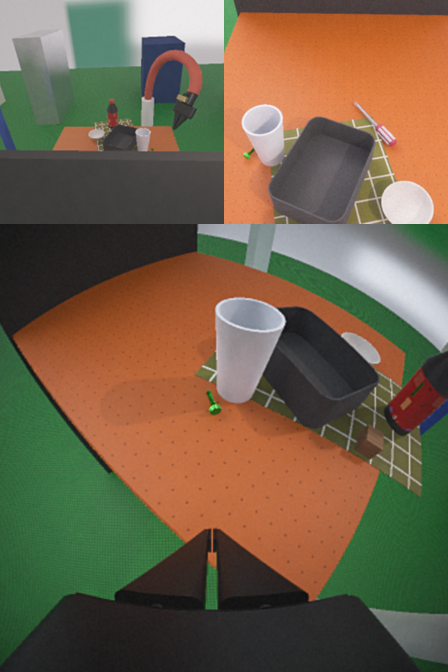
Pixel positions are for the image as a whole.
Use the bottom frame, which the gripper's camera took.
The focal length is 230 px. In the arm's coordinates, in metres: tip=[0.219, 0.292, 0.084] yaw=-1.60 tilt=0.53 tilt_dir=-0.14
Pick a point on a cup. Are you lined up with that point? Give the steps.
Cup: at (244, 345)
Going straight down, the gripper lands at: (207, 541)
Error right in the picture ≈ 0.026 m
Error up in the picture ≈ 0.154 m
Picture right, in the arm's axes = (cos(yaw), sin(yaw)) = (cos(-1.60), sin(-1.60)) = (-0.029, -1.000)
Picture up, in the arm's axes = (-sin(yaw), cos(yaw)) = (1.000, -0.029)
Move = error right × picture right + error up × picture up = 0.026 × (-0.029, -1.000) + 0.154 × (1.000, -0.029) = (0.153, -0.030) m
Goal = tip + move = (0.219, 0.292) + (0.153, -0.030) = (0.372, 0.262) m
Distance to move = √(0.153² + (-0.030)²) = 0.156 m
Lined up (within 0.02 m)? 0.156 ≥ 0.02, so no
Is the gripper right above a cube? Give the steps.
Cube: at (369, 442)
Going straight down, the gripper lands at: (207, 541)
Error right in the picture ≈ 0.193 m
Error up in the picture ≈ 0.101 m
Picture right, in the arm's axes = (cos(yaw), sin(yaw)) = (cos(-1.60), sin(-1.60)) = (-0.029, -1.000)
Picture up, in the arm's axes = (-sin(yaw), cos(yaw)) = (1.000, -0.029)
Move = error right × picture right + error up × picture up = 0.193 × (-0.029, -1.000) + 0.101 × (1.000, -0.029) = (0.095, -0.196) m
Goal = tip + move = (0.219, 0.292) + (0.095, -0.196) = (0.314, 0.096) m
Distance to move = √(0.095² + (-0.196)²) = 0.218 m
Lined up (within 0.02 m)? 0.218 ≥ 0.02, so no
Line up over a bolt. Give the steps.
Bolt: at (214, 408)
Going straight down, the gripper lands at: (207, 541)
Error right in the picture ≈ 0.005 m
Error up in the picture ≈ 0.142 m
Picture right, in the arm's axes = (cos(yaw), sin(yaw)) = (cos(-1.60), sin(-1.60)) = (-0.029, -1.000)
Picture up, in the arm's axes = (-sin(yaw), cos(yaw)) = (1.000, -0.029)
Move = error right × picture right + error up × picture up = 0.005 × (-0.029, -1.000) + 0.142 × (1.000, -0.029) = (0.142, -0.009) m
Goal = tip + move = (0.219, 0.292) + (0.142, -0.009) = (0.361, 0.283) m
Distance to move = √(0.142² + (-0.009)²) = 0.142 m
Lined up before the move (within 0.02 m)? 0.142 ≥ 0.02, so no
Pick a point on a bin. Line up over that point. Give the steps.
Bin: at (321, 366)
Going straight down, the gripper lands at: (207, 541)
Error right in the picture ≈ 0.177 m
Error up in the picture ≈ 0.249 m
Picture right, in the arm's axes = (cos(yaw), sin(yaw)) = (cos(-1.60), sin(-1.60)) = (-0.029, -1.000)
Picture up, in the arm's axes = (-sin(yaw), cos(yaw)) = (1.000, -0.029)
Move = error right × picture right + error up × picture up = 0.177 × (-0.029, -1.000) + 0.249 × (1.000, -0.029) = (0.244, -0.184) m
Goal = tip + move = (0.219, 0.292) + (0.244, -0.184) = (0.463, 0.108) m
Distance to move = √(0.244² + (-0.184)²) = 0.306 m
Lined up before the move (within 0.02 m)? 0.306 ≥ 0.02, so no
